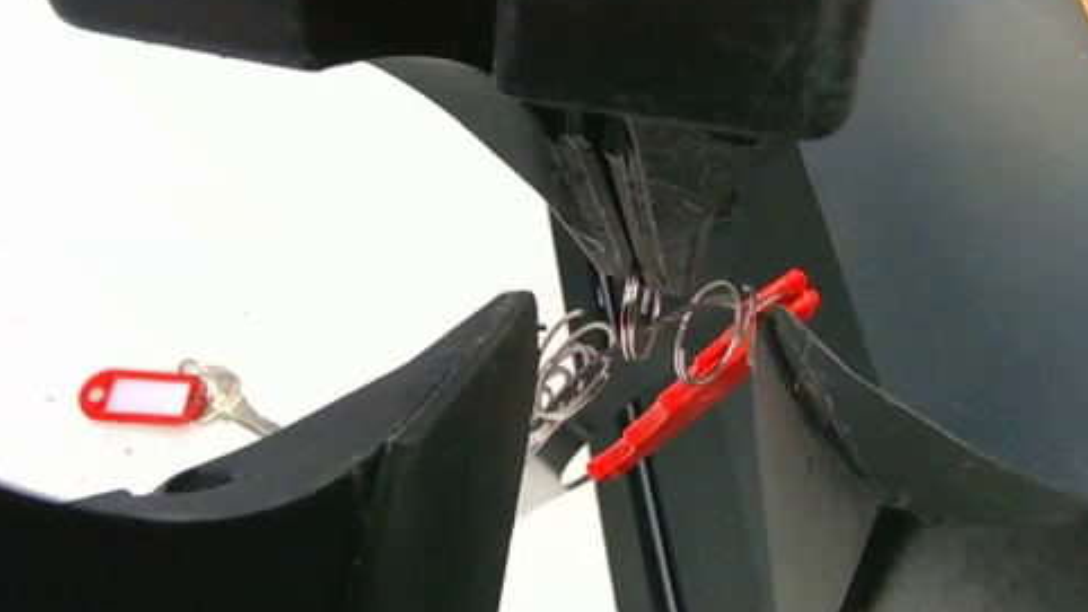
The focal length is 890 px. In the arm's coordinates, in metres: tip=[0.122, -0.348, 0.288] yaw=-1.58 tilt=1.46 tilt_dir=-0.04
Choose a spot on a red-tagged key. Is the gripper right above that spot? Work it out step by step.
Red-tagged key: pixel (138, 396)
Where the gripper would land: (642, 315)
Error right in the image ≈ -0.160 m
Error up in the image ≈ 0.064 m (measured parallel to the ground, though from here the point appears below the landing spot)
Image right, in the arm's axes = (cos(yaw), sin(yaw)) = (cos(-1.58), sin(-1.58)) = (-0.009, -1.000)
Image up, in the arm's axes = (-sin(yaw), cos(yaw)) = (1.000, -0.009)
Move = error right × image right + error up × image up = -0.160 × (-0.009, -1.000) + 0.064 × (1.000, -0.009) = (0.065, 0.159) m
New position = tip + move = (0.122, -0.348) + (0.065, 0.159) = (0.187, -0.189) m
Distance to move = √(0.065² + 0.159²) = 0.172 m
Lined up (within 0.02 m)? 0.172 ≥ 0.02, so no
